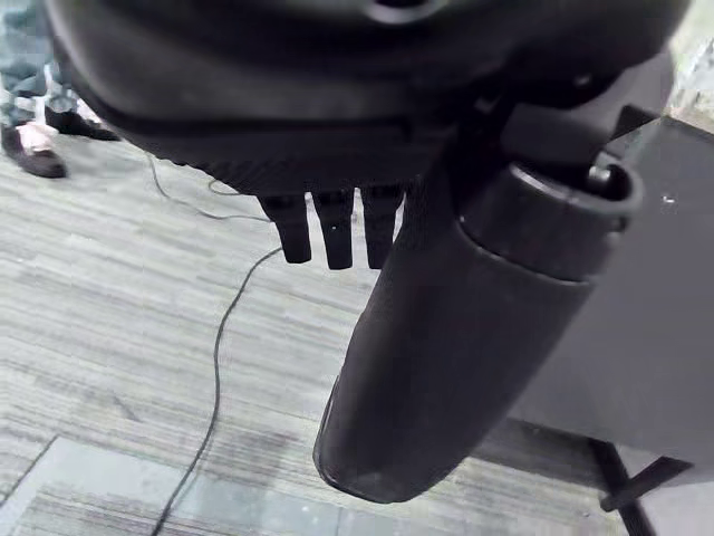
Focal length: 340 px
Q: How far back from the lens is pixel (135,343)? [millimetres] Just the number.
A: 716
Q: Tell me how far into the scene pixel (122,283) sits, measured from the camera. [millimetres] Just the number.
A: 831
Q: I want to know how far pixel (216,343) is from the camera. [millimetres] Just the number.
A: 775
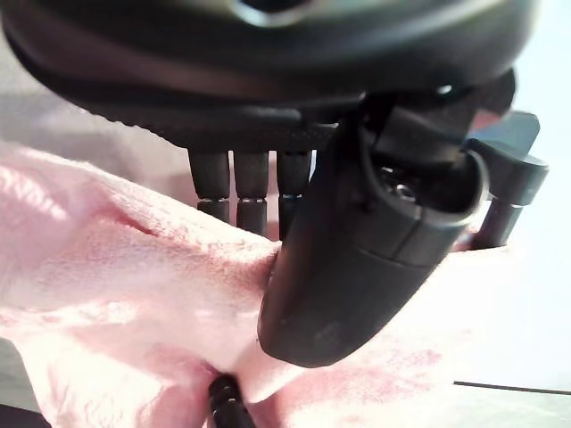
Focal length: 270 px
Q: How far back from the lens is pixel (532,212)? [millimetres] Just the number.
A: 167
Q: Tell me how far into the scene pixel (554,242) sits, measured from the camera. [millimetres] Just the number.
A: 175
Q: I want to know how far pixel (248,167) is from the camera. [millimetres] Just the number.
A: 124
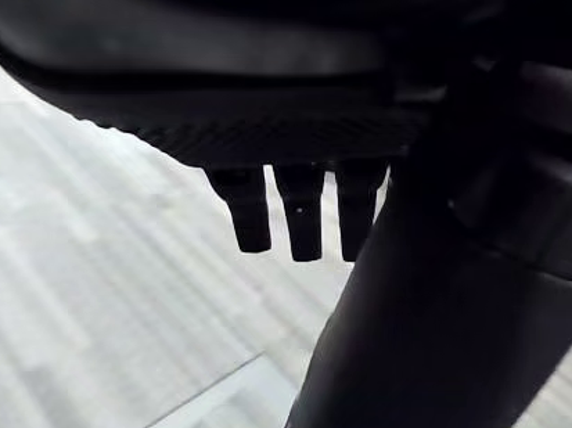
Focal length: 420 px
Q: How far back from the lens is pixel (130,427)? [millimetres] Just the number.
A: 613
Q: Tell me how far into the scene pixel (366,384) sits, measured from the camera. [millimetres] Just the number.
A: 74
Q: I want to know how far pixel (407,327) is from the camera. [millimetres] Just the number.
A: 66
